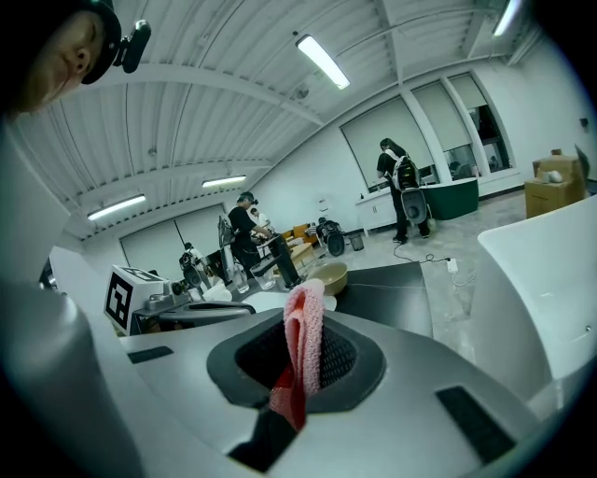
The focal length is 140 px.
How far away does the point at column 199, row 231 sit from the point where this was shot, in feet? Say it as you would aloud.
thirteen feet
How far away does the point at column 317, row 213 sit from the point where this was shot, in feet? Say it as you would aloud.
thirteen feet
How far away does the point at column 206, row 225 sit from the point where this was shot, in feet? Say it as you would aloud.
fourteen feet
